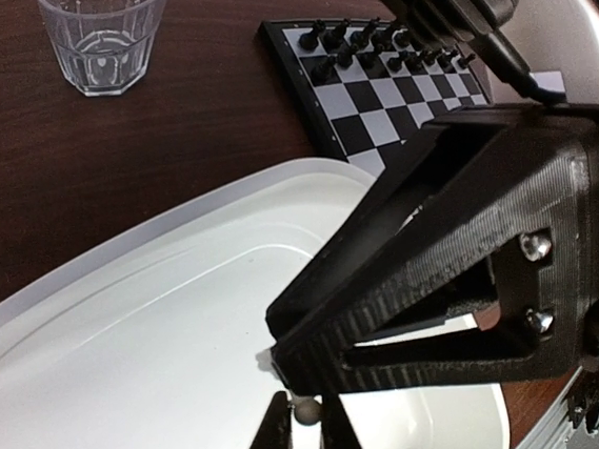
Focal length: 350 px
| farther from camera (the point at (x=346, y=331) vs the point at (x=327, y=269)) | point at (x=327, y=269) |
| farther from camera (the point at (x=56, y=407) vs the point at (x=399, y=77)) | point at (x=399, y=77) |
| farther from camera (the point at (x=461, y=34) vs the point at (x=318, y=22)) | point at (x=318, y=22) |
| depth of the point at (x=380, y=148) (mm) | 286 |
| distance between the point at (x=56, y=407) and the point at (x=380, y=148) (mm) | 302 |
